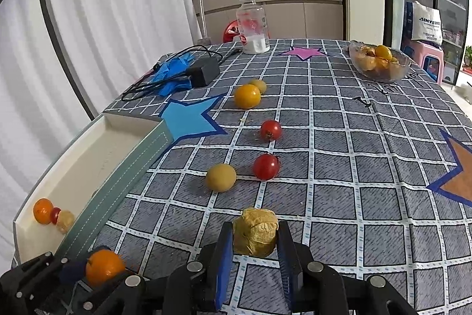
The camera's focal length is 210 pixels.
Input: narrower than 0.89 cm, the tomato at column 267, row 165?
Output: nope
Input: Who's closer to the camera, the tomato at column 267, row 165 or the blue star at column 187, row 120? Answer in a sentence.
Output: The tomato is closer.
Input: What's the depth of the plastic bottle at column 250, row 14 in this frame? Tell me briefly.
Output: Maybe 36.9 cm.
